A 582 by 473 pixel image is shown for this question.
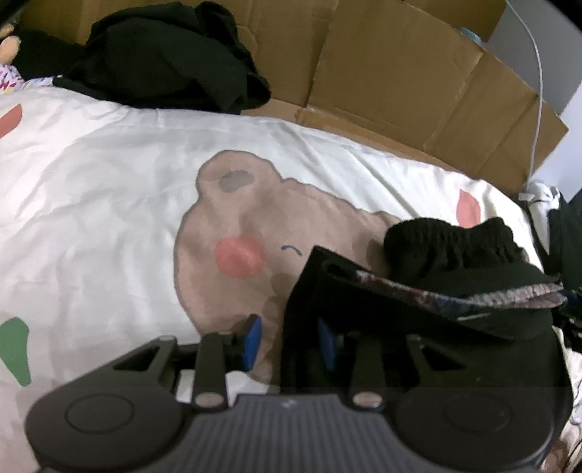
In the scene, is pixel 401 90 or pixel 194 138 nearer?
pixel 194 138

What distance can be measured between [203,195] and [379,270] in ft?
0.490

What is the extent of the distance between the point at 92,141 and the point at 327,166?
243mm

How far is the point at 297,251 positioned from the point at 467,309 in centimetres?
12.1

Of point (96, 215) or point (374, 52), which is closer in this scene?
point (96, 215)

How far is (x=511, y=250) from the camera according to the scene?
0.593 ft

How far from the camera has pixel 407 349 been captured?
0.273 feet

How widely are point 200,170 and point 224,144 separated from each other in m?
0.041

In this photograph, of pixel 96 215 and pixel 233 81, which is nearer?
pixel 96 215

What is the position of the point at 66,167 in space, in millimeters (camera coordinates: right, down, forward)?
(-207, -82, 176)

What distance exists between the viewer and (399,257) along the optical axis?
18.1cm

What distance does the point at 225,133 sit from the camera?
0.243 m

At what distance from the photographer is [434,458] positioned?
1.48 inches

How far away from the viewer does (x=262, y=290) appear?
0.171 meters

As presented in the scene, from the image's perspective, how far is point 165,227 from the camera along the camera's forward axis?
0.582 feet

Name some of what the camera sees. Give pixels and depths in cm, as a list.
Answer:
- bed sheet (109, 218): 16.9 cm

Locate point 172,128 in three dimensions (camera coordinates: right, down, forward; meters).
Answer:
(-0.117, -0.129, 0.231)

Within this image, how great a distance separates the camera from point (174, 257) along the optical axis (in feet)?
0.552
